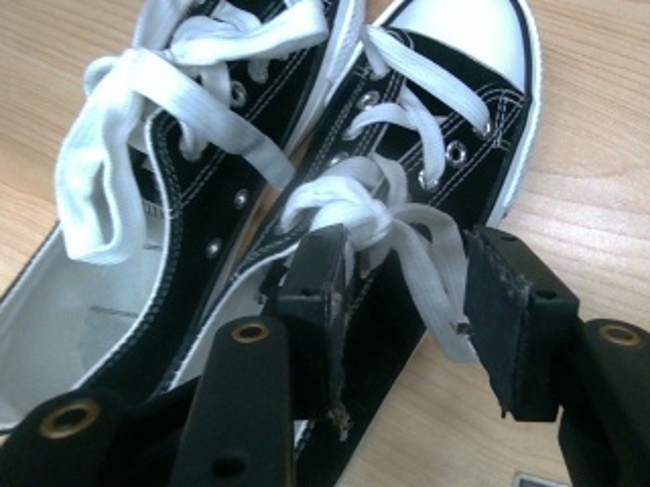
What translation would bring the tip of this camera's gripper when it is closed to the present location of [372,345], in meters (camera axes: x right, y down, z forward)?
(-0.001, 0.030, 0.045)

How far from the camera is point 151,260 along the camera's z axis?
8.09 inches

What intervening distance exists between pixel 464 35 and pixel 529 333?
0.16m

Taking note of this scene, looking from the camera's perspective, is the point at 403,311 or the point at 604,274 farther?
the point at 604,274

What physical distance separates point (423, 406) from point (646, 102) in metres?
0.18

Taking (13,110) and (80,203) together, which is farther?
(13,110)

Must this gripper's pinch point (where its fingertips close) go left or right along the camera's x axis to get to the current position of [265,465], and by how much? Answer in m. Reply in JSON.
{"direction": "left", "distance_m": 0.025}

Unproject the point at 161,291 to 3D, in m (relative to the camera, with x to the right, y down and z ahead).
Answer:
(-0.053, 0.016, 0.149)

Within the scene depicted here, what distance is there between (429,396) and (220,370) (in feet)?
0.48

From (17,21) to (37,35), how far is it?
0.02 m

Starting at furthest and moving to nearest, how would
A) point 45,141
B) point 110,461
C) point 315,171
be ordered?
point 45,141 → point 315,171 → point 110,461

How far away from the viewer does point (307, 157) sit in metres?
0.17

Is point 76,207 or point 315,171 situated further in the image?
point 315,171

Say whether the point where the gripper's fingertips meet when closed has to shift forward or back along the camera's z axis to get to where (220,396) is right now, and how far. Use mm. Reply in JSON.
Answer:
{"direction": "back", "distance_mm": 52}

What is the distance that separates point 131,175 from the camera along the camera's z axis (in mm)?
143

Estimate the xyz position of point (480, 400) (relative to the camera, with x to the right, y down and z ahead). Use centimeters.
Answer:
(6.7, 6.7, 18.4)

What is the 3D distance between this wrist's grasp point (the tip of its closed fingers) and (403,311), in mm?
52

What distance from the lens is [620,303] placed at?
0.18 m

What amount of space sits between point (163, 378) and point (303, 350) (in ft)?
0.30

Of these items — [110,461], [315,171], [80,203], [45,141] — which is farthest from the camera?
[45,141]

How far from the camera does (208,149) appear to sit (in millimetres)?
152

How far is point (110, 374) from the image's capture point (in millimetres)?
131

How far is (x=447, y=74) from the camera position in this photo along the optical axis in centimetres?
16.6

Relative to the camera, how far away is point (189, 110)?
0.13 m

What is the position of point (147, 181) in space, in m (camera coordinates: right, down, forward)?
(-0.059, -0.021, 0.153)

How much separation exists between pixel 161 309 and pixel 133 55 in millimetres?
77

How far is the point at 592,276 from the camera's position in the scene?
0.618 feet
